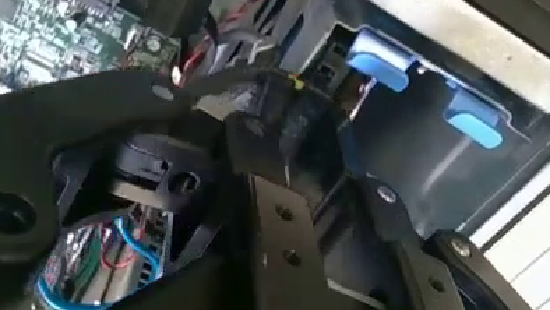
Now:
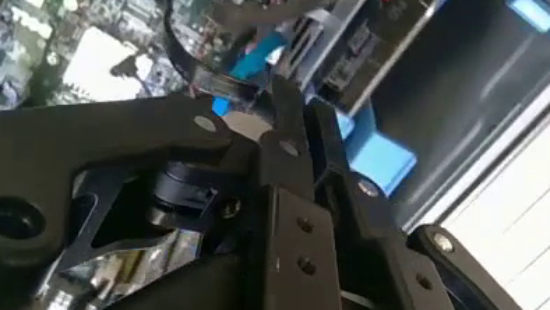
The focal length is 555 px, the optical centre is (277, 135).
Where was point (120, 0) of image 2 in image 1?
[17, 49]
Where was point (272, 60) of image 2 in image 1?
hidden
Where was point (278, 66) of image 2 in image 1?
hidden
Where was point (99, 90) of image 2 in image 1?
hidden
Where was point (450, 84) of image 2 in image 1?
[390, 161]
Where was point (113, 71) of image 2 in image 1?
hidden
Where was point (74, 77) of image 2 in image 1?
out of view
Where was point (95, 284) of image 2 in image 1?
out of view
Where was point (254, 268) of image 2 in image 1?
on the gripper
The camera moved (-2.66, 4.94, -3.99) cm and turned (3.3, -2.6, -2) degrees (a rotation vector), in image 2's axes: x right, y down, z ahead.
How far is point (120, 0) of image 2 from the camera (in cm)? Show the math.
Match in image 1: (17, 49)
Lens distortion: small
With the camera's turn undone = (17, 49) rotated by (-3.3, 2.6, 2) degrees = (51, 75)
Parallax in y = 75 - 0 = 75 px
Pixels from centre = 75 - 135 = -60 px
Depth = (focal length * move down - pixels from centre * move ahead) / parallax = (555 * 4.94 - (-60) * (-3.99)) / 75 = (2741.7 - 239.4) / 75 = 2502.3 / 75 = 33.4 cm
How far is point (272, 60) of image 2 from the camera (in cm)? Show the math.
Match in image 1: hidden, so can't triangulate
Depth: about 26.2 cm
